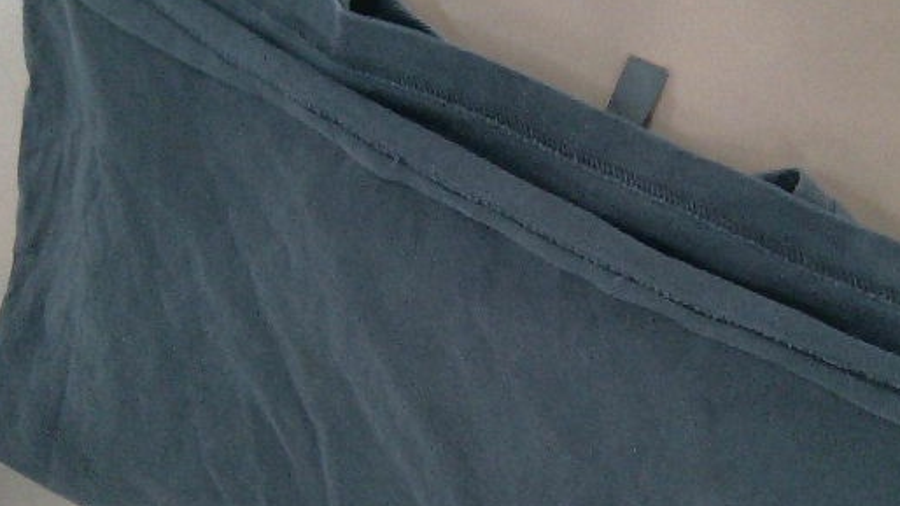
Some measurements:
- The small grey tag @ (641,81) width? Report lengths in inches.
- Roughly 0.6 in.
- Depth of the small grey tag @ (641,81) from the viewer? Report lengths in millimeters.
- Its depth is about 291 mm.
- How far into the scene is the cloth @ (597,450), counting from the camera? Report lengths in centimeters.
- It's about 34.3 cm away.
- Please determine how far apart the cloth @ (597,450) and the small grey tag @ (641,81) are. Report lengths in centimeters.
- Best guess: 14.9 cm.
